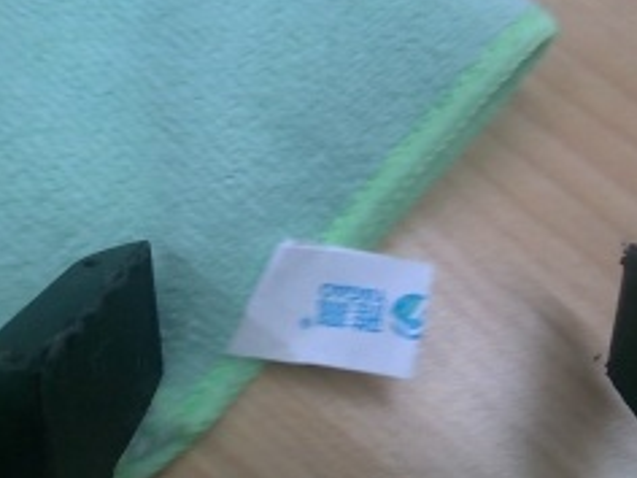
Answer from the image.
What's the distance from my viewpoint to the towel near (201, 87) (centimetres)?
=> Depth: 12.3 cm.
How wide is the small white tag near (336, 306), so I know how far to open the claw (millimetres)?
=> About 22 mm, judging by the image.
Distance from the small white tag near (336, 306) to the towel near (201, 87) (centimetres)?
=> They're about 5.5 cm apart.
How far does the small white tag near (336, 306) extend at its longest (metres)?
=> I'd say 0.032 m.
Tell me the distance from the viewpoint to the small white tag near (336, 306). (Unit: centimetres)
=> I'd say 10.7 cm.
